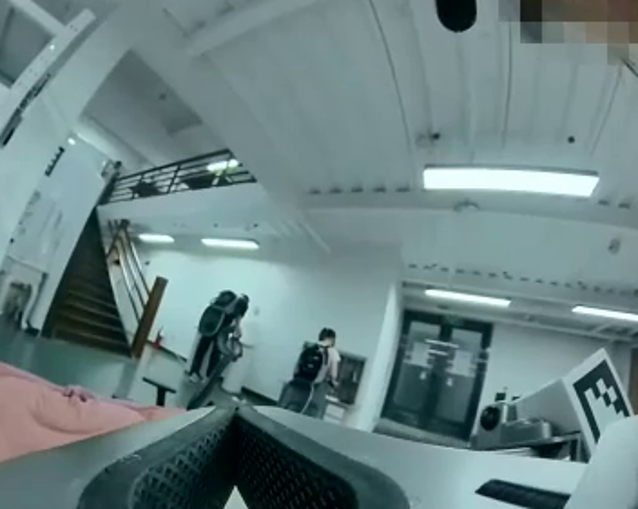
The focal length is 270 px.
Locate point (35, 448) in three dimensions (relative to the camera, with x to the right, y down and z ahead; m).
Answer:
(-0.537, 0.401, 0.275)

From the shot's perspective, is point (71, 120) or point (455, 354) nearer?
point (71, 120)

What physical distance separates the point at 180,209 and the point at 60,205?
1.787 meters

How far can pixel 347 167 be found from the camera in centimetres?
265.4

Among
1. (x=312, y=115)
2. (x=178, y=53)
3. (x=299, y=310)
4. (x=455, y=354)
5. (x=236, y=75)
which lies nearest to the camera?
(x=178, y=53)

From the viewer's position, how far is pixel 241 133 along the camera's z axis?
2202 mm

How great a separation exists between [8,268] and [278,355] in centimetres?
353.5

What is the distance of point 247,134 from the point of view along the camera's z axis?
7.391ft

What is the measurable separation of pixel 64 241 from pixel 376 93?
3.454m

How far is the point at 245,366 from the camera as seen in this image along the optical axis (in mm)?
3538

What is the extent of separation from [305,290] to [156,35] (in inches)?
130.82

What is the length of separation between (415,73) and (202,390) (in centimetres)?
228.2

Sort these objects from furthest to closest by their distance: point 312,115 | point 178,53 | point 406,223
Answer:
point 406,223
point 312,115
point 178,53

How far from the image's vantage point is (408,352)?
5.093m

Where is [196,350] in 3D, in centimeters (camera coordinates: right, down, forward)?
(-156.5, 128.9, 323.0)

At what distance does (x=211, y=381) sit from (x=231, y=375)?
7.991 ft

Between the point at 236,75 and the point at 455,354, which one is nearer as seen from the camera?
the point at 236,75

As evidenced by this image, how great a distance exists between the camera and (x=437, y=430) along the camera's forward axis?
4450 mm

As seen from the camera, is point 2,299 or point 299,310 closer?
point 2,299

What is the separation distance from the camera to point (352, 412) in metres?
3.081

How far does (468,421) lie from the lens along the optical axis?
4414 millimetres

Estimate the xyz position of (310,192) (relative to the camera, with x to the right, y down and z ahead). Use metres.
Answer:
(-0.076, -0.692, 3.122)

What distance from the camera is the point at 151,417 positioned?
52.9 centimetres
